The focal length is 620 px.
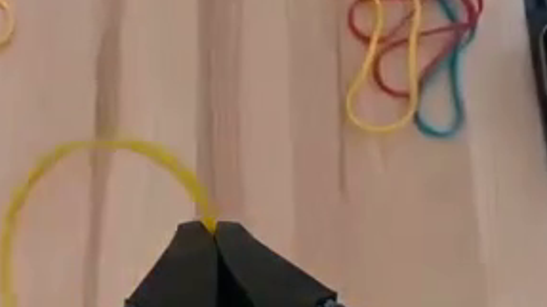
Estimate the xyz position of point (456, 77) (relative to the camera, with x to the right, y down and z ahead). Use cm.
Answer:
(9.1, -3.9, 34.2)

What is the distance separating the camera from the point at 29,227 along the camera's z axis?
0.247m

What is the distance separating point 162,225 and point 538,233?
0.187 m

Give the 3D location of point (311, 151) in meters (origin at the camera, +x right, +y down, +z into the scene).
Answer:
(0.016, -0.001, 0.303)

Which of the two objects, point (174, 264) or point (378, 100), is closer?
point (174, 264)

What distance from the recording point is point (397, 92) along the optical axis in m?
0.327

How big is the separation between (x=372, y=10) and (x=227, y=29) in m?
0.081

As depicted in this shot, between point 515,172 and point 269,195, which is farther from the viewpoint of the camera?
point 515,172

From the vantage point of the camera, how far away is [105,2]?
0.289 meters

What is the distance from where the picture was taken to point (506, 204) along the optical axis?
330 mm

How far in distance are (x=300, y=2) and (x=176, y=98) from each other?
8.6cm

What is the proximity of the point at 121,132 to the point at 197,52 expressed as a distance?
56 mm

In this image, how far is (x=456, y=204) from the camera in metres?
0.321

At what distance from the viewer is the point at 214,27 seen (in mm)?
305

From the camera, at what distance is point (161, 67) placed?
0.948ft

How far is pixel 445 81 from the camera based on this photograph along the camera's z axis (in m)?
0.340

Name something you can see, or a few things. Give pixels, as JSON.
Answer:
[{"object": "yellow rubber band", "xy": [37, 216]}]

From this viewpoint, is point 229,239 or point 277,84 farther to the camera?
point 277,84
